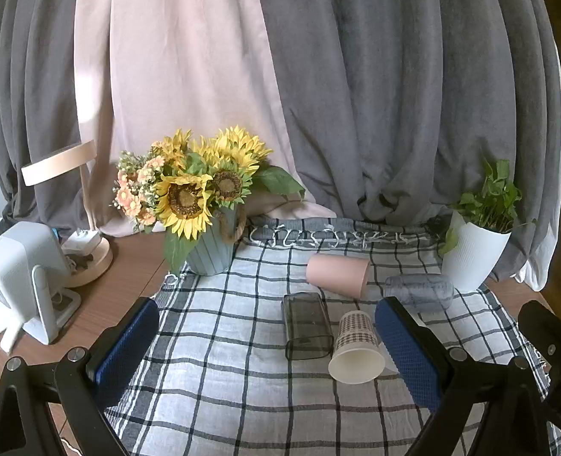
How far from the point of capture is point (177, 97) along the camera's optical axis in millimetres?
453

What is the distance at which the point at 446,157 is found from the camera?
51.2 cm

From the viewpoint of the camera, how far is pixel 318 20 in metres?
0.355

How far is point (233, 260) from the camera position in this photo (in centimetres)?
54.4

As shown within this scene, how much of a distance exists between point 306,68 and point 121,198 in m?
0.390

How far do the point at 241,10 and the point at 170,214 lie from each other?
0.440m

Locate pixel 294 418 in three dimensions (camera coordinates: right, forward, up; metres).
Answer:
(0.020, 0.262, -0.236)

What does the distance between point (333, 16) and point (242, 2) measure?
206 mm

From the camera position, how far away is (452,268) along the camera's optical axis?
454 millimetres

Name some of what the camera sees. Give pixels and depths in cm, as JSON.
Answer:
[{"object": "paper cup", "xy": [357, 346], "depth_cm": 28.6}]

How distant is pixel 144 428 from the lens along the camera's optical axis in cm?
22.5

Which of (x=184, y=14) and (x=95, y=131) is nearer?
(x=184, y=14)

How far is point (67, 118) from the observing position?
0.494 metres

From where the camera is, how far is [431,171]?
474mm

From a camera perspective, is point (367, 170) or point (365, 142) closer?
point (365, 142)

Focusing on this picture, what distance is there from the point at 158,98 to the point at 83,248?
1.219ft

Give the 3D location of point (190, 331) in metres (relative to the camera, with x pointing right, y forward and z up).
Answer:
(-0.142, 0.378, -0.166)

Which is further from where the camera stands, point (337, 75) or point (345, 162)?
point (345, 162)
